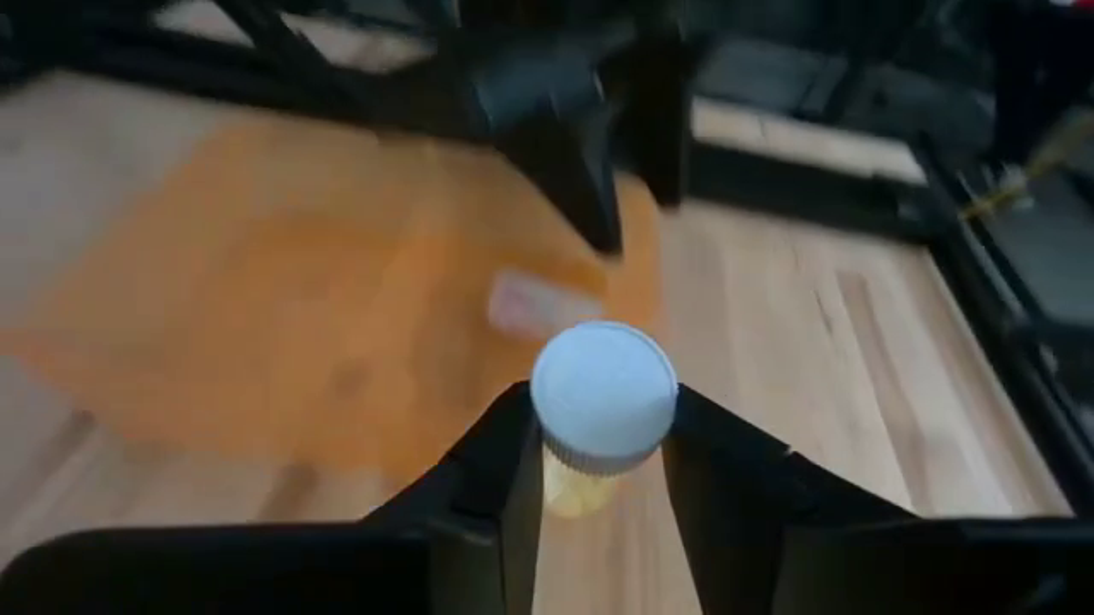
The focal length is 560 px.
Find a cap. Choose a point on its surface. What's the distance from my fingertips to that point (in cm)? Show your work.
Where the fingertips would meet: at (608, 403), depth ≈ 10.9 cm
Cap: at (605, 385), depth ≈ 9.7 cm
Forward = object depth − fingertip depth = 9.7 − 10.9 = -1.2 cm
Right of the fingertips ≈ -0.2 cm
Down from the fingertips ≈ -0.5 cm
Distance = √(forward² + right² + down²) = √((-1.2)² + (-0.2)² + (-0.5)²) = 1.3 cm
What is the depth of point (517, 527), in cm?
6.9
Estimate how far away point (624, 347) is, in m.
0.10
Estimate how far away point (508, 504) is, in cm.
6.3
